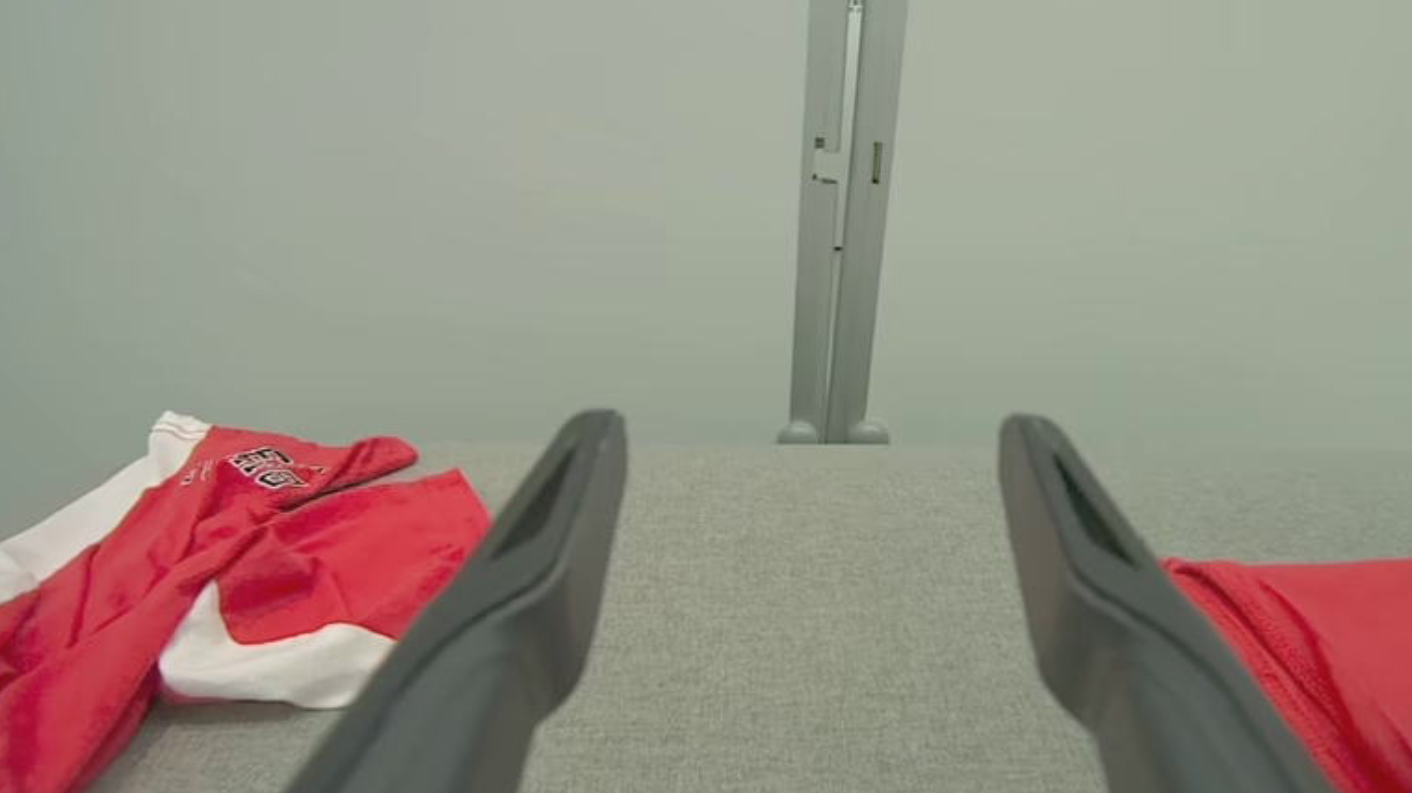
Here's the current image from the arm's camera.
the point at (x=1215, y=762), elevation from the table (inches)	7
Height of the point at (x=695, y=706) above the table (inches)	0
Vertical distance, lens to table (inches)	9
